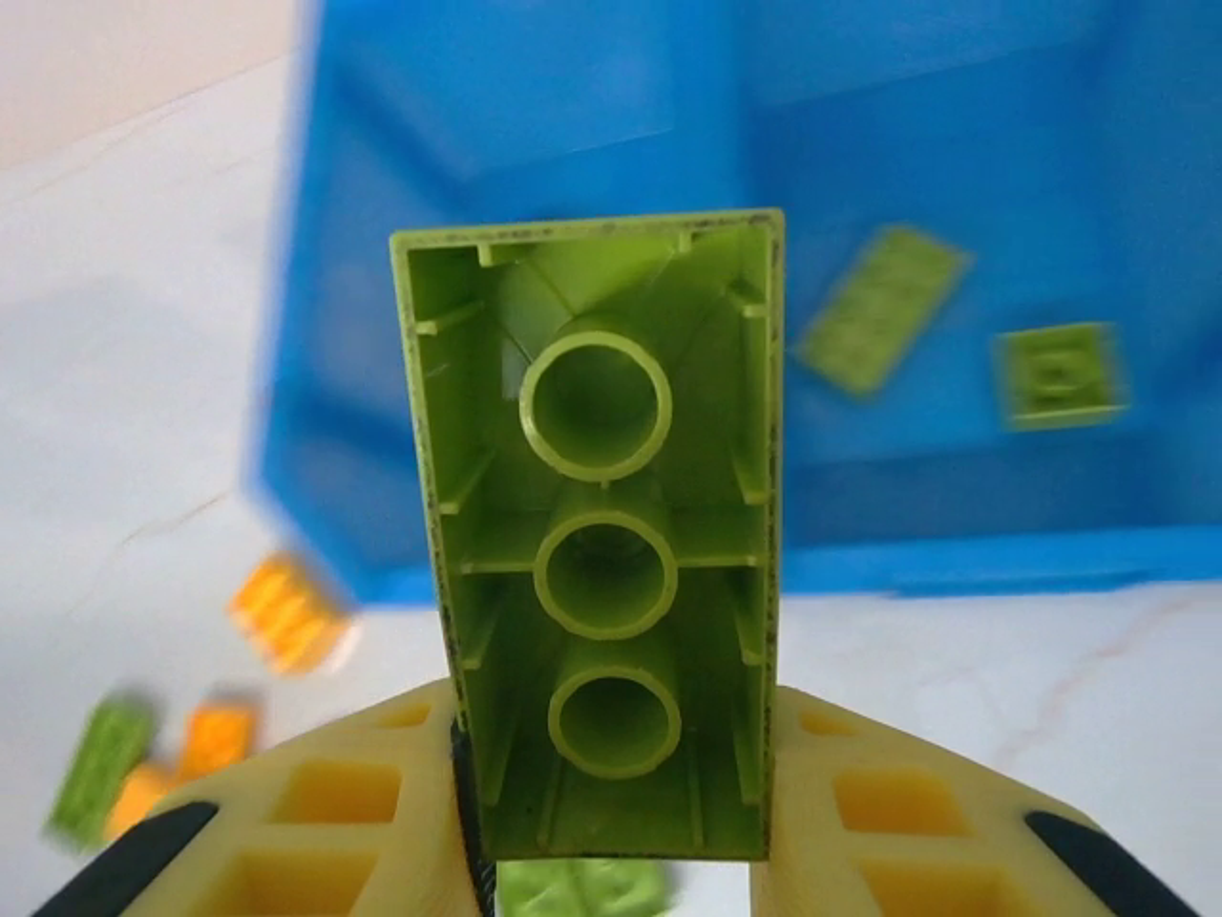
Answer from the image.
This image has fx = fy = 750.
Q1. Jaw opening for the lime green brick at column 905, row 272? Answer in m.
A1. 0.036 meters

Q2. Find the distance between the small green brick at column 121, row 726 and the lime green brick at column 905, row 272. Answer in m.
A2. 0.413 meters

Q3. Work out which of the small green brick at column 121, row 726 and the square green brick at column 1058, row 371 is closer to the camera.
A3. the square green brick

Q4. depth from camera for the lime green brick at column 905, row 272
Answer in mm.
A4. 291 millimeters

